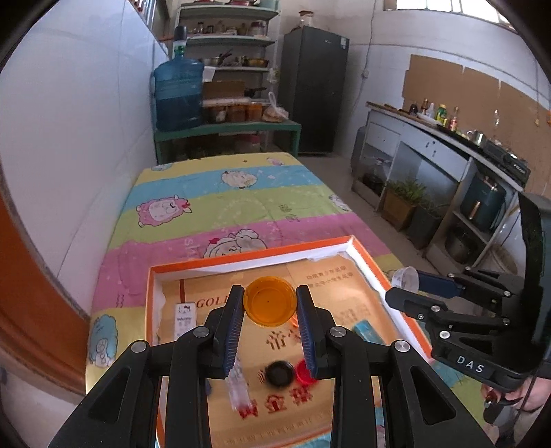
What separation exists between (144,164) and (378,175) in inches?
60.99

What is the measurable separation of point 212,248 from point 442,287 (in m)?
0.301

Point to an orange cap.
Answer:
[270,306]

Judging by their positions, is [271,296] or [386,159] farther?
[386,159]

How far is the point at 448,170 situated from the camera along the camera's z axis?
82.5 cm

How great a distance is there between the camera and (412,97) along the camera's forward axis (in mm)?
1235

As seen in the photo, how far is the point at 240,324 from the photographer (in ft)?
0.334

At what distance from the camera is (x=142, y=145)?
0.643 m

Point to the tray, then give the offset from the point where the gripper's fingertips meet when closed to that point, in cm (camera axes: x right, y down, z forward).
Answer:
(241, 263), offset (-4.1, 0.2, 15.1)

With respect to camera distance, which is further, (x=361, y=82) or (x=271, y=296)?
(x=361, y=82)

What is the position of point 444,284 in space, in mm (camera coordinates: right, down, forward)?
(151, 42, 137)

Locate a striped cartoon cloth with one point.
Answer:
(213,203)

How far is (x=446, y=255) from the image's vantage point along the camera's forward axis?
0.959 meters

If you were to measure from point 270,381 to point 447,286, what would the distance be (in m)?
0.186

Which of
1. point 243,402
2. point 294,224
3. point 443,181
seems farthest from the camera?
point 443,181

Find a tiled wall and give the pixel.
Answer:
(86, 120)

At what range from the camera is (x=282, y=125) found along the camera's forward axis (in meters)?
1.072

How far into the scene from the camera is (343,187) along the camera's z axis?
67.53 inches

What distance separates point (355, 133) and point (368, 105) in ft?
3.065

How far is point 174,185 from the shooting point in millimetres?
475

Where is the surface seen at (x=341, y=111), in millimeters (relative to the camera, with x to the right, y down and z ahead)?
(827, -1484, 2121)
